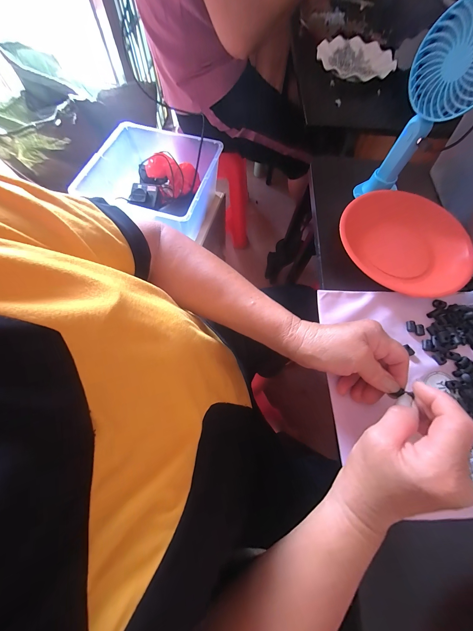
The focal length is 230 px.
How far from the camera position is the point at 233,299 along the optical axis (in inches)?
10.77

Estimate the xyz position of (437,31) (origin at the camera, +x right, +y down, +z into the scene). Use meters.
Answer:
(0.225, -0.318, 0.262)

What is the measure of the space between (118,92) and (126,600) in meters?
1.292

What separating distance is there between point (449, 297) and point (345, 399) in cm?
22.0

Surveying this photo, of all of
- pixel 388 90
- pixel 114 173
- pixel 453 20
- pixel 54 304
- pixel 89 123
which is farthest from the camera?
pixel 89 123

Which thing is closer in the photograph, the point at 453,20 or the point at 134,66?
the point at 453,20

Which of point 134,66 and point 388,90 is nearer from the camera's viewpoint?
point 388,90

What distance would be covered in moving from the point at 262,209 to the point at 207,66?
0.788 meters

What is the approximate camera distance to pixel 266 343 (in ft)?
0.962

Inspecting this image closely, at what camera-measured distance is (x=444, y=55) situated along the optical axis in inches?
10.68

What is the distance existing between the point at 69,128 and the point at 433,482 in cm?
126.7

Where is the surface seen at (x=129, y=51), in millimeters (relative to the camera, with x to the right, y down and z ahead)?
(-453, -1120, 989)

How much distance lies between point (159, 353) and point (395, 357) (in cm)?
23.4

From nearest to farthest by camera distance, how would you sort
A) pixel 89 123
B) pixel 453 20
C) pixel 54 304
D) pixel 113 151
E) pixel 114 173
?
pixel 54 304, pixel 453 20, pixel 113 151, pixel 114 173, pixel 89 123

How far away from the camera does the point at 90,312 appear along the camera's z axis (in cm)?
14.5

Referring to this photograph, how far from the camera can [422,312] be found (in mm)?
328

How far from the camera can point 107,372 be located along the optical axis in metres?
0.149

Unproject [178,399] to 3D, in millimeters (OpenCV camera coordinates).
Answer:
(-46, 66, 183)

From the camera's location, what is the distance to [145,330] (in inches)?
6.73

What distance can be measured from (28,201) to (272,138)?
0.894m

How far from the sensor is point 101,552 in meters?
0.131

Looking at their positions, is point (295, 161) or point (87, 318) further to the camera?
point (295, 161)

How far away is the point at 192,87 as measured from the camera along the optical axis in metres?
0.674
